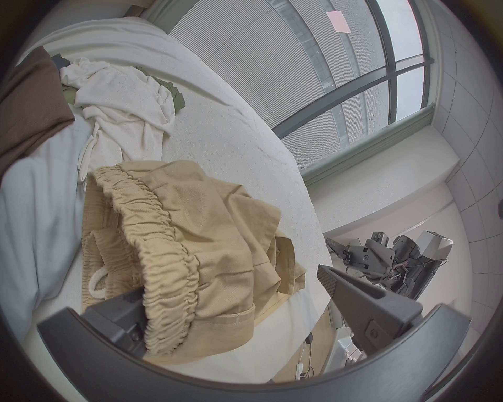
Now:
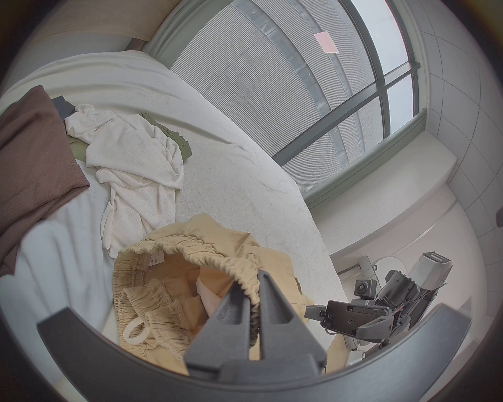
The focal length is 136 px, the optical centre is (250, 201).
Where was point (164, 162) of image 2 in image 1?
[154, 104]
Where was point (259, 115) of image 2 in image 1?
[260, 84]
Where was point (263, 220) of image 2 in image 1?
[258, 183]
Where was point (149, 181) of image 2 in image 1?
[136, 118]
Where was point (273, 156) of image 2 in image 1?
[273, 128]
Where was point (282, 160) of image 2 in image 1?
[281, 133]
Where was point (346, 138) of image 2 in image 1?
[350, 119]
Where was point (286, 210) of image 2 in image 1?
[283, 179]
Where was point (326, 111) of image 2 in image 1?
[331, 89]
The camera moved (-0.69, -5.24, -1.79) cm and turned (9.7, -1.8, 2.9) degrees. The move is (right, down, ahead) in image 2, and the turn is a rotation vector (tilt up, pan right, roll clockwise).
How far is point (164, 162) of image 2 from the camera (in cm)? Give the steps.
Match in image 1: (154, 104)
Lens distortion: too large to triangulate
Depth by eye ≈ 21.0 cm
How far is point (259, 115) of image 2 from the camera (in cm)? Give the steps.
Match in image 1: (260, 84)
Lens distortion: too large to triangulate
Depth by eye ≈ 113.7 cm
